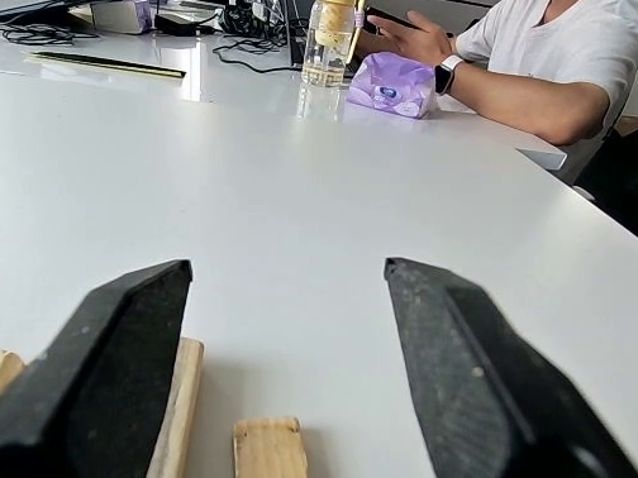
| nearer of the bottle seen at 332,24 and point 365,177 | Point 365,177 |
